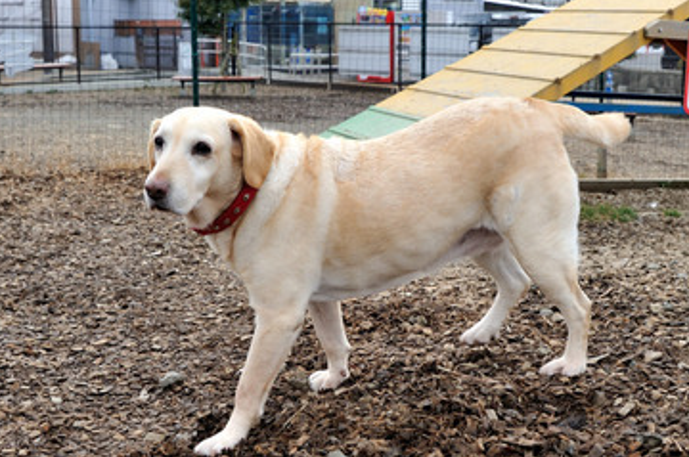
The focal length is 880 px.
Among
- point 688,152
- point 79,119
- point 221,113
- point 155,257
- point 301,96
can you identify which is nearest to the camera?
point 221,113

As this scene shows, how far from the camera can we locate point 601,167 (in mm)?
8882

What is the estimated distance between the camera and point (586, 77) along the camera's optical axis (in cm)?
616

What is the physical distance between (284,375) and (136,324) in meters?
1.10

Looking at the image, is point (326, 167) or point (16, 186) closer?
point (326, 167)

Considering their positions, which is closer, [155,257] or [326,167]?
[326,167]

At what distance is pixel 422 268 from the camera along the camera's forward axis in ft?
11.7

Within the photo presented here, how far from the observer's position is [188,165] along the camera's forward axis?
3052mm

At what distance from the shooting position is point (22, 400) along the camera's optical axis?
3.79 m

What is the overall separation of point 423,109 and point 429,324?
2560 mm

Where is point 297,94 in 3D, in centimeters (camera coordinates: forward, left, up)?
(2089, 113, 323)

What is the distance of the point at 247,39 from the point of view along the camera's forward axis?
98.1 ft

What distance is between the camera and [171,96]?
20298 mm

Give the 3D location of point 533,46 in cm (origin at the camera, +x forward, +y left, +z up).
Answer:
(726, -159, 153)

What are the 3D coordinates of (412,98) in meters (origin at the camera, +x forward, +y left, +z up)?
(7.14, -0.56, 1.07)

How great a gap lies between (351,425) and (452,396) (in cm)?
43

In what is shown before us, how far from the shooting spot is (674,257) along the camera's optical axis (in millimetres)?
5770

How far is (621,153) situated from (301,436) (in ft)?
31.3

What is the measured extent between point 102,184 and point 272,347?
5.67 m

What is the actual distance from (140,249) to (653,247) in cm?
356

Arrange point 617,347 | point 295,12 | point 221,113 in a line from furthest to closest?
point 295,12 > point 617,347 > point 221,113

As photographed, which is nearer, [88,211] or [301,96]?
[88,211]

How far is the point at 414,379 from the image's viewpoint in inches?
148
